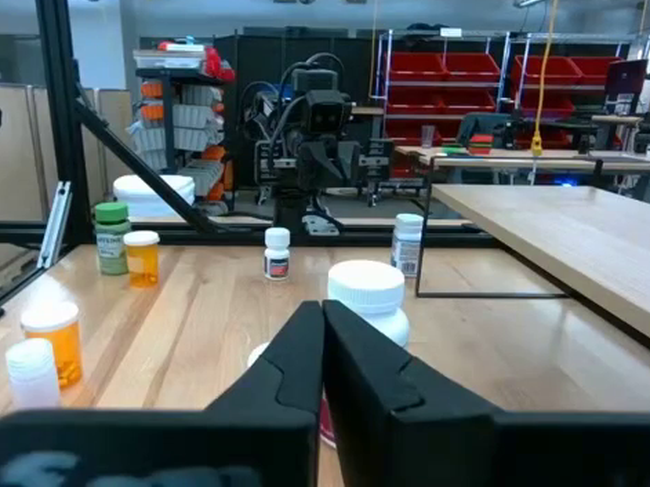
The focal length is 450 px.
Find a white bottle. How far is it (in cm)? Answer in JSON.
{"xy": [409, 222], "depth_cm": 61.7}
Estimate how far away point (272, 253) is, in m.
0.606
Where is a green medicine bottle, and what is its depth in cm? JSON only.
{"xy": [112, 211], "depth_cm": 60.6}
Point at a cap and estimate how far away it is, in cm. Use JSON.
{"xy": [366, 284], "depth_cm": 28.5}
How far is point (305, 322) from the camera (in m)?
0.090
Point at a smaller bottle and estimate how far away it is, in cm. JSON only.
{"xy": [278, 237], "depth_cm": 60.0}
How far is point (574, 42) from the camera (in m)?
3.868
